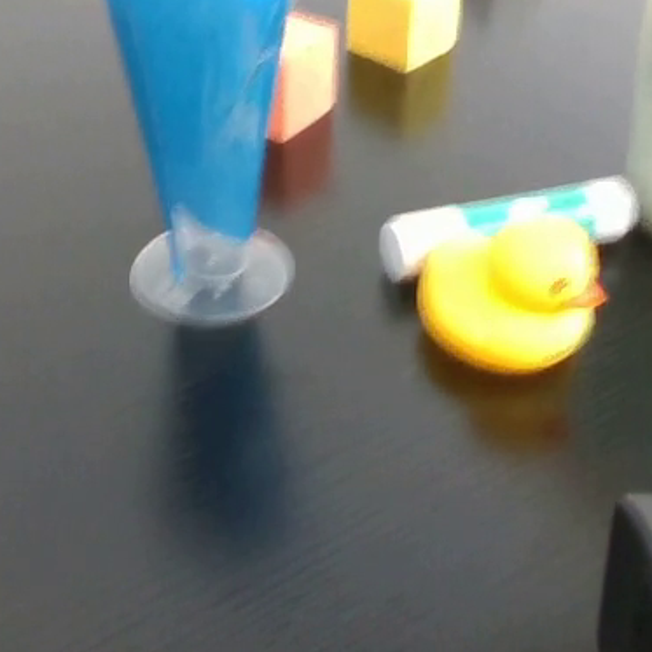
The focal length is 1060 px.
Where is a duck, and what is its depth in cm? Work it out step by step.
Pixel: (509, 301)
Opposite edges: (425, 328), (599, 273)
Span in the image = √((599 − 425)² + (328 − 273)²) = 182 px
Real span ≈ 5.2 cm
Distance from the camera = focal length × real span ÷ span in the image = 1060 × 5.2 ÷ 182 = 30.3 cm
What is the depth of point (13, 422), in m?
0.287
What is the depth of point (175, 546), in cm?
25.4
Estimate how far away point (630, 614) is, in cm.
10.6
